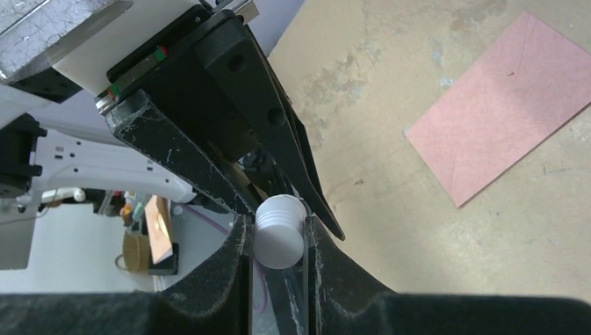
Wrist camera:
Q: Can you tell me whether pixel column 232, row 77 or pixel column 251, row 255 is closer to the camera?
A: pixel column 251, row 255
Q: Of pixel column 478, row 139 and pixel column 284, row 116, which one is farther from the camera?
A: pixel column 478, row 139
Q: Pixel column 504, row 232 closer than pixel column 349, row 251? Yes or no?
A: Yes.
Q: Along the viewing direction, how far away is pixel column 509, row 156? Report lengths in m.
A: 0.355
